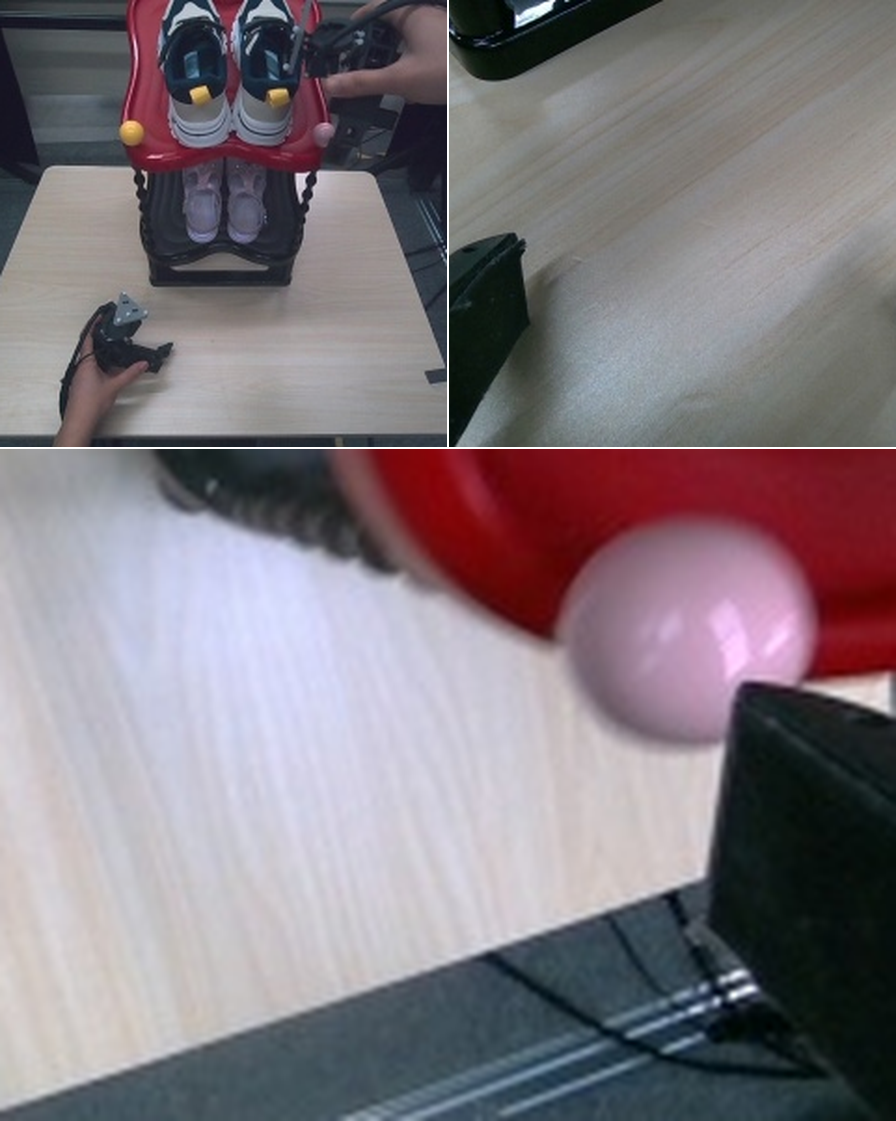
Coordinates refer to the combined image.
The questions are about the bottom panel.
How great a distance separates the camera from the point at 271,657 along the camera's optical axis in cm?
48.8

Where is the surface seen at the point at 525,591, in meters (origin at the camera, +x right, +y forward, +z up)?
(0.011, 0.178, 0.030)

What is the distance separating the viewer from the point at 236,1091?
132.1 centimetres

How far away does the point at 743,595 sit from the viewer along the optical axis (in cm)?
15.8

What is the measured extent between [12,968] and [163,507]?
0.711 ft

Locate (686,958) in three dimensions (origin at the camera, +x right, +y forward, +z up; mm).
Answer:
(277, 1493, -207)

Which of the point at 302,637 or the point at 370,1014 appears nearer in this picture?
the point at 302,637

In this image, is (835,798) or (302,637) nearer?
(835,798)

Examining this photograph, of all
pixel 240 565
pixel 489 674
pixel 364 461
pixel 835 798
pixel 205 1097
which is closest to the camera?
pixel 835 798

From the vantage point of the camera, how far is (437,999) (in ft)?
4.535

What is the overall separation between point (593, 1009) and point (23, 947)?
106.0 centimetres

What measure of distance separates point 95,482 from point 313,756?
0.512 feet

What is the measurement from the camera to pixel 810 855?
0.093 metres

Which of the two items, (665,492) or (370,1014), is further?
(370,1014)

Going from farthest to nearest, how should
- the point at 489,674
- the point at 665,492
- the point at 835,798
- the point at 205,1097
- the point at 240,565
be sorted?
the point at 205,1097 > the point at 489,674 > the point at 240,565 > the point at 665,492 > the point at 835,798

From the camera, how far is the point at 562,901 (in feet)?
1.909

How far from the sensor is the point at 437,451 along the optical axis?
0.164m

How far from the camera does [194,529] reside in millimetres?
457

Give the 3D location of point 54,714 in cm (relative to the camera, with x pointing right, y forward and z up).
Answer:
(-16.7, 45.9, 2.9)

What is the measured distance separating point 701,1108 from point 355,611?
1221mm

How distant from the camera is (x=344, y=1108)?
1.379m

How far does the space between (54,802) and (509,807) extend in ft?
0.702
